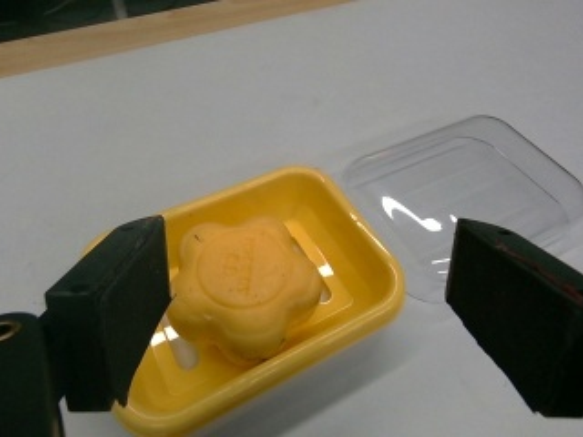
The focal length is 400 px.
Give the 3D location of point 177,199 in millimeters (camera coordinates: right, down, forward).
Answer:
(-68, -11, 233)

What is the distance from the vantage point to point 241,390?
14.1 centimetres

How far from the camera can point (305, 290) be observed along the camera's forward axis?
15.9 centimetres

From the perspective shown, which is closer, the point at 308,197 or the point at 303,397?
the point at 303,397

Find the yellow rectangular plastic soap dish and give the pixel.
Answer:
(357,246)

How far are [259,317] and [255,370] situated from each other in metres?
0.019

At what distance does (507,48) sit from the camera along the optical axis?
0.375 metres

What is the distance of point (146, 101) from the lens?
28.3 centimetres

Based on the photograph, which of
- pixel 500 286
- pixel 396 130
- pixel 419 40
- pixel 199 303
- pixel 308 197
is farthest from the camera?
pixel 419 40

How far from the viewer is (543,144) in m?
0.296

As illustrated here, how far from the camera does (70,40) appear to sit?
0.339 m

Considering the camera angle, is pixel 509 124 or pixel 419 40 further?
pixel 419 40

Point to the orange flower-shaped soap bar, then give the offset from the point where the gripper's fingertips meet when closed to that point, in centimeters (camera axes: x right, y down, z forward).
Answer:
(246,277), offset (-2.2, 1.7, 4.3)

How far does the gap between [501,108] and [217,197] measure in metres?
0.249

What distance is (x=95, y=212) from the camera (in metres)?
0.221

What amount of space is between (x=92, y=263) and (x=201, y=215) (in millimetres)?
118

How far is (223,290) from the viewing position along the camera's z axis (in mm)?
151

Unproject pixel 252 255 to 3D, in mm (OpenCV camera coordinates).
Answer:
(-16, 15, 162)

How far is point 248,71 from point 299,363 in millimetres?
242
